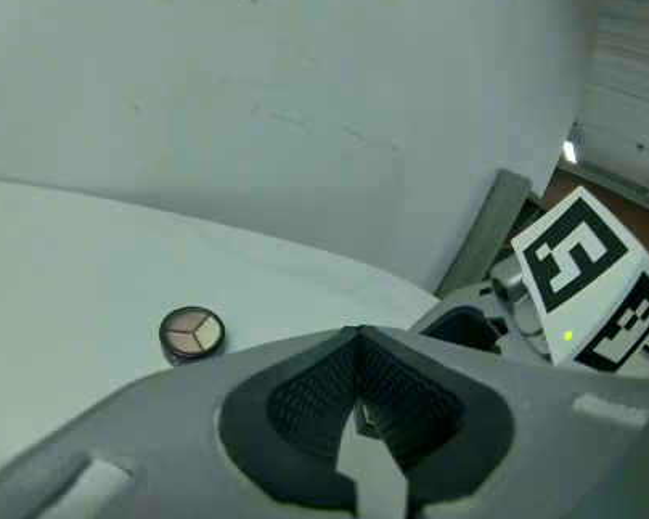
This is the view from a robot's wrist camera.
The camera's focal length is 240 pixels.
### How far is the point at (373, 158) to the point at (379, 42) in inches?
9 inches

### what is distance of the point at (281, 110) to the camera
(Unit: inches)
13 inches

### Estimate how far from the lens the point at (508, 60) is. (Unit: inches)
17 inches

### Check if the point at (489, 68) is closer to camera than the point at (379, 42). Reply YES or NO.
NO

